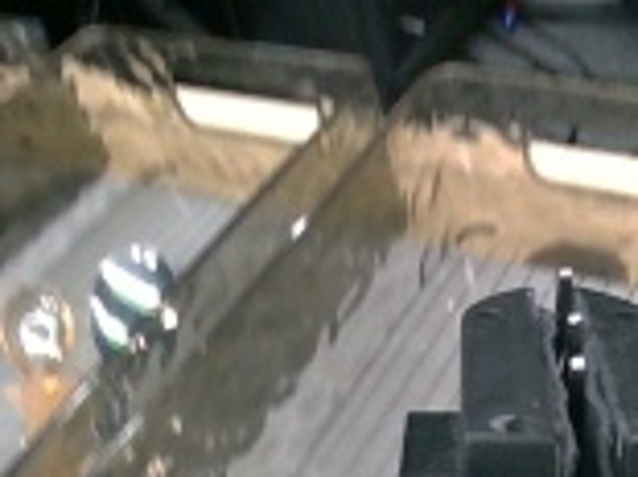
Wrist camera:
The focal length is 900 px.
<question>Please tell me the depth of the surface at column 356, row 178 as seen from the camera. I need it in mm.</question>
<answer>307 mm</answer>
<question>Say the depth of the surface at column 528, row 34. I need it in mm.</question>
<answer>1729 mm</answer>
<question>closer one? the surface at column 150, row 289 / the surface at column 232, row 384</question>
<answer>the surface at column 232, row 384</answer>
<question>The surface at column 553, row 170 is less than 400 mm from camera, true?</question>
<answer>yes</answer>
